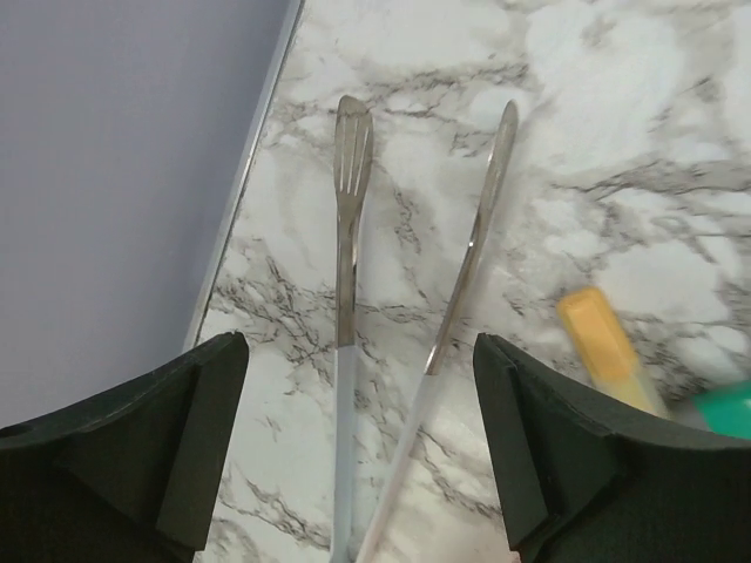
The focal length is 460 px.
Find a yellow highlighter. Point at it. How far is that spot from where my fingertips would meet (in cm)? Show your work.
Where the fingertips would meet: pixel (358, 345), depth ≈ 14.9 cm
Yellow highlighter: pixel (601, 340), depth ≈ 22.0 cm
Ahead = object depth - fingertip depth = 22.0 - 14.9 = 7.1 cm
Right of the fingertips ≈ 11.4 cm
Down from the fingertips ≈ 0.7 cm
Total distance = √(ahead² + right² + down²) = √(7.1² + 11.4² + 0.7²) = 13.4 cm
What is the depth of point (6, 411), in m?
0.289
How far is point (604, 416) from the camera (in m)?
0.080
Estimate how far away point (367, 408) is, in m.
0.289
